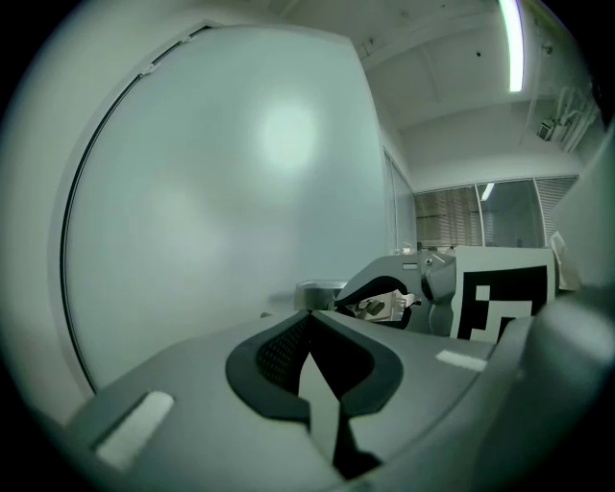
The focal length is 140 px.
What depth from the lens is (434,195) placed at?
2.145m

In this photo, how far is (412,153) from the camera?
6.921 feet

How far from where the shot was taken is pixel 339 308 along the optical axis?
18.3 centimetres

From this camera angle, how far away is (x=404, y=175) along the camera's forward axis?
1880 mm

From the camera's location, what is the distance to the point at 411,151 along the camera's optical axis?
2.112 metres

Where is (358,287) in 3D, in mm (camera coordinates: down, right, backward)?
(52, 61, -166)

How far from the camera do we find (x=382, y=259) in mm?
154

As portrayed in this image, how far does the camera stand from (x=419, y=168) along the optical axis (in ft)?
6.915

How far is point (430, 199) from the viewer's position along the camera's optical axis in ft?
7.245

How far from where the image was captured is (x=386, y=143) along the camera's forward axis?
160.0 centimetres
